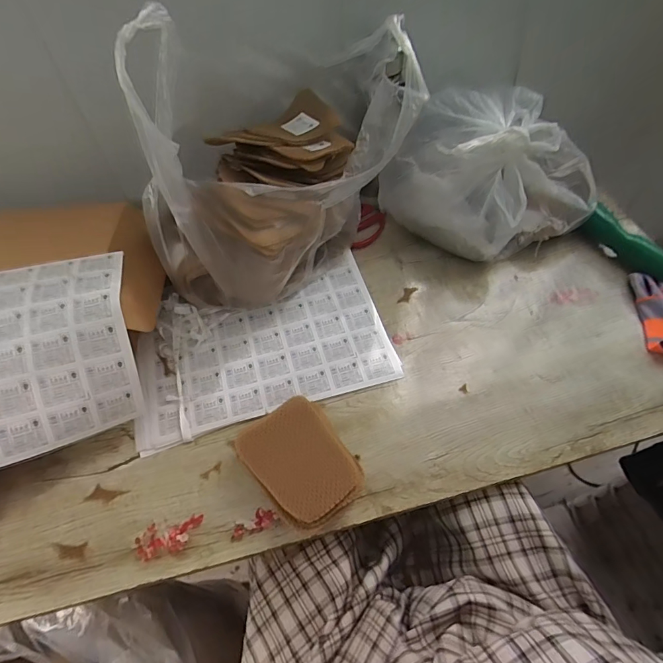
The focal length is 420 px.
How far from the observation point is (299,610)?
428 mm

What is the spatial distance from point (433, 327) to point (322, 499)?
29.8 cm

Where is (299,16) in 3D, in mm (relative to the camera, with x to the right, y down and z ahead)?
(-43, -424, 559)

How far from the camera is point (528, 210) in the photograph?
26.23 inches

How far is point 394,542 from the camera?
0.500 m

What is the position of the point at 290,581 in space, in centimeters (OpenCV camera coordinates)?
(-4.4, 26.5, 44.1)

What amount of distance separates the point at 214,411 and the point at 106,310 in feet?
0.569

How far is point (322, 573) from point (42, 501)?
32.7 cm

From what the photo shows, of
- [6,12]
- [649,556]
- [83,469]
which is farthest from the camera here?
[649,556]

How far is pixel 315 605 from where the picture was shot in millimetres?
431

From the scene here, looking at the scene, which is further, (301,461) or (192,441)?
(192,441)

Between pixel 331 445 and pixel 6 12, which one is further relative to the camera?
pixel 6 12

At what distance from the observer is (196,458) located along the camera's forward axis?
49.8 cm

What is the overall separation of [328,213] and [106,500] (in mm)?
441

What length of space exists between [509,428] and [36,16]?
81.9 centimetres

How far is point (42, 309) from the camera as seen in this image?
45.9cm

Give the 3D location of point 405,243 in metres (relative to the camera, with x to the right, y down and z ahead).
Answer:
(0.124, -0.147, 0.699)

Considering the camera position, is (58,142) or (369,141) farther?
(58,142)

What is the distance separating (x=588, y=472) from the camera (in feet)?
3.478

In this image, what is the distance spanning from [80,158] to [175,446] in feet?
1.667

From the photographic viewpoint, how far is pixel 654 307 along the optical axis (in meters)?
0.594

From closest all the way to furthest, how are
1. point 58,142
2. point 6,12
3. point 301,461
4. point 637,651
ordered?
point 637,651 → point 301,461 → point 6,12 → point 58,142

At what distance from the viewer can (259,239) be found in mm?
496
